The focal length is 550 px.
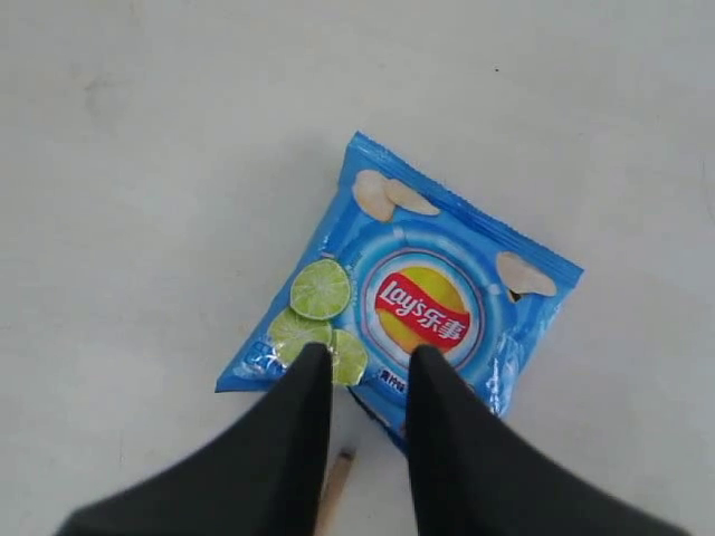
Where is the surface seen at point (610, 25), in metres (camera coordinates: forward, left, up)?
(0.317, -0.145, 0.125)

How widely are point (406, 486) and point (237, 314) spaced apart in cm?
11.2

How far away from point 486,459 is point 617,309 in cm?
25.0

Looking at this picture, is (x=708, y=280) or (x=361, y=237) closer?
(x=361, y=237)

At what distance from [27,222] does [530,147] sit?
24.8 centimetres

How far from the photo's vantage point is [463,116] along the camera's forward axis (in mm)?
292

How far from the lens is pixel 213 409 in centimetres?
24.7

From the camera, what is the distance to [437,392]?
9.4 cm

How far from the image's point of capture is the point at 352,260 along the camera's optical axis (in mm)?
235

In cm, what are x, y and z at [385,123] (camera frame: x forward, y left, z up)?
(28.4, -1.5, 6.2)

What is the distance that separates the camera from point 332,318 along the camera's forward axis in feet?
0.736

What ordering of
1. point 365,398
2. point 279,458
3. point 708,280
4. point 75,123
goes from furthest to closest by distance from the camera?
1. point 708,280
2. point 75,123
3. point 365,398
4. point 279,458

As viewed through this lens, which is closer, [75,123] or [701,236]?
[75,123]

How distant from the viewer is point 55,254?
0.247m

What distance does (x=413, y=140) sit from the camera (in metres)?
0.285

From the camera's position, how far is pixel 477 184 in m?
0.288

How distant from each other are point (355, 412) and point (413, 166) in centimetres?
12.5

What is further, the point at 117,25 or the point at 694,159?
the point at 694,159

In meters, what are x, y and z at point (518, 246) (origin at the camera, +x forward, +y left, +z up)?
(0.264, -0.078, -0.001)

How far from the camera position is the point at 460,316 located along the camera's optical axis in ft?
0.793

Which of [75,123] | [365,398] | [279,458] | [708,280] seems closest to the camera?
[279,458]

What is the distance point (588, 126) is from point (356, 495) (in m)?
0.226

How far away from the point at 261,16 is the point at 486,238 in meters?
0.158
